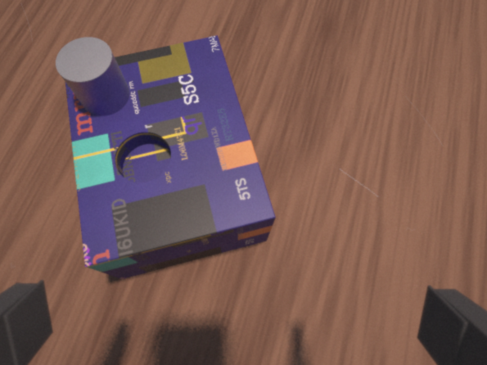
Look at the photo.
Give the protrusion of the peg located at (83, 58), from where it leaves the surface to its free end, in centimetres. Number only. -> 3.4
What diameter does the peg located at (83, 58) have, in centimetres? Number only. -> 3.3
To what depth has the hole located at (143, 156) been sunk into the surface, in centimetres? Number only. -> 1.6
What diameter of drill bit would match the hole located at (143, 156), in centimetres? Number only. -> 3.5
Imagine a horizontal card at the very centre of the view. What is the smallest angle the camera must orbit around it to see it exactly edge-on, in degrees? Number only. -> 68
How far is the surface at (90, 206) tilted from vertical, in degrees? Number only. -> 90
